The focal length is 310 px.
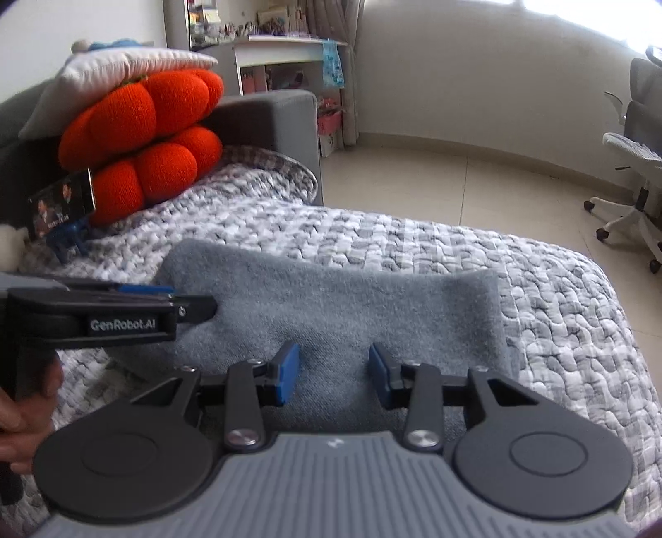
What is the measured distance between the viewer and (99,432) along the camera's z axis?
0.150ft

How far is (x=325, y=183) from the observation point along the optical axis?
1511 mm

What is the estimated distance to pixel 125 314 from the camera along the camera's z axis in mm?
107

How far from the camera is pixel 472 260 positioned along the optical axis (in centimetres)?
27.8

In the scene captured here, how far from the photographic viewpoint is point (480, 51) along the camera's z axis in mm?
1318

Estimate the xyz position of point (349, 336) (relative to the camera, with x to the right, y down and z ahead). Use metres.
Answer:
(0.010, 0.036, 0.177)

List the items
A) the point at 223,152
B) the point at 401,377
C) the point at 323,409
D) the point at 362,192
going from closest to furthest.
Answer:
the point at 401,377
the point at 323,409
the point at 223,152
the point at 362,192

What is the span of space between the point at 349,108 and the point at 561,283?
6.104ft

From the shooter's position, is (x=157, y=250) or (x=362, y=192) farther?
(x=362, y=192)

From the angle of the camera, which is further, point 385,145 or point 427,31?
point 385,145

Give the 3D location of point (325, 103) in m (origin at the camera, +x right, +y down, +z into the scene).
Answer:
(-0.045, -1.055, 1.688)

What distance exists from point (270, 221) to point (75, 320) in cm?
29.9

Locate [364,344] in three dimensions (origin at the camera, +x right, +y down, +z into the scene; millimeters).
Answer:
(18, 40, 171)

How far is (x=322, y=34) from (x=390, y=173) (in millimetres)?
1042

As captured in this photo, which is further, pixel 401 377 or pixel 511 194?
pixel 511 194

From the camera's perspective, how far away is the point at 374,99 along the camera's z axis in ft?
5.87

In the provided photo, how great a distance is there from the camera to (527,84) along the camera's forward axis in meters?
1.31

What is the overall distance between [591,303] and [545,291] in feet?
0.19

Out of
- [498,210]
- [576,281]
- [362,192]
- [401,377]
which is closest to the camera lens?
[401,377]

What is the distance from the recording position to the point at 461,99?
1.57 m

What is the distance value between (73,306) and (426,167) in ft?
5.85

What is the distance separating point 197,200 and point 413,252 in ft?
1.16

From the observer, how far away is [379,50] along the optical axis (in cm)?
156.1
